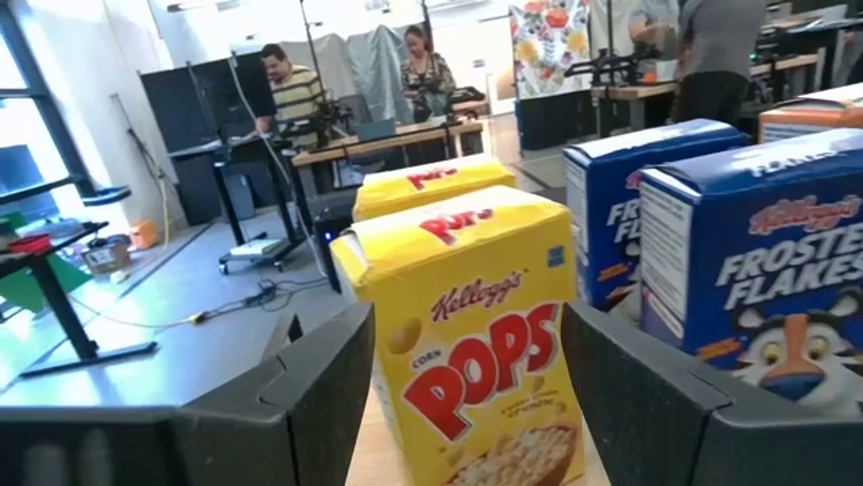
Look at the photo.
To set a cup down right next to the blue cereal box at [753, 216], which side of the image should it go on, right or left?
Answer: right
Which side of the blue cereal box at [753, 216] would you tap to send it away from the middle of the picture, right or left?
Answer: left
